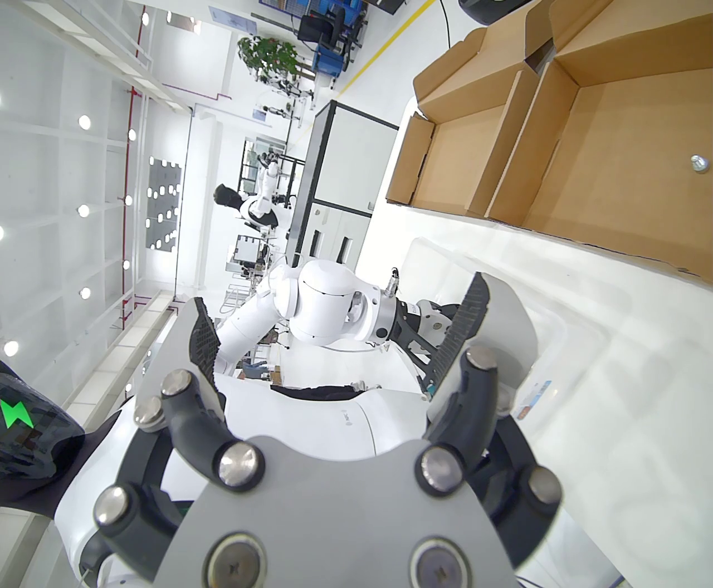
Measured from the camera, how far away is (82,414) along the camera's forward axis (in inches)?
170.52

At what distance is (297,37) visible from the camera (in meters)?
3.56

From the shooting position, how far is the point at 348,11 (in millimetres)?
3491

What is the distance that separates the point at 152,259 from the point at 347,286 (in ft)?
22.95

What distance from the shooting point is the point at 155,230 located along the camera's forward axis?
226.90 inches

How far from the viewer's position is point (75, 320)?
14.508 ft

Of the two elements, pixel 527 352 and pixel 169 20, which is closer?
pixel 527 352

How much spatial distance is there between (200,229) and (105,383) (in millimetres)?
3453

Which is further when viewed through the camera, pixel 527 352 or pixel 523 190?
pixel 523 190

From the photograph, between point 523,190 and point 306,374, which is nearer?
point 523,190

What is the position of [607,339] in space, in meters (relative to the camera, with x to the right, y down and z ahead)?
(0.290, 0.058, 0.265)

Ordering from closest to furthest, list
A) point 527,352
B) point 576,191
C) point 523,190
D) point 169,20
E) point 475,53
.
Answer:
1. point 527,352
2. point 576,191
3. point 523,190
4. point 475,53
5. point 169,20

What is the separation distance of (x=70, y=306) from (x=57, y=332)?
0.45 metres

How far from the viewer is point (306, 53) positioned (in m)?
4.06

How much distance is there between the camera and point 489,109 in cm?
48.1

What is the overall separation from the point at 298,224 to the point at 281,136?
5.43m

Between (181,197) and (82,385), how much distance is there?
4.05 m

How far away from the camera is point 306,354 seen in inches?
164.83

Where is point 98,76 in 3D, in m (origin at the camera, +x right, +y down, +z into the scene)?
(-3.720, -3.263, 3.824)

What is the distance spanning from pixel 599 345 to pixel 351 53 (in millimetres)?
5198

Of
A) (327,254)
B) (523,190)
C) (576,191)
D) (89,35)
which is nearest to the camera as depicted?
(576,191)

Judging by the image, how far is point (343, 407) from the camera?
513mm

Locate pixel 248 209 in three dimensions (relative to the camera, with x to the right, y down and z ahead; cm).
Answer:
(-73.7, -61.2, 213.4)
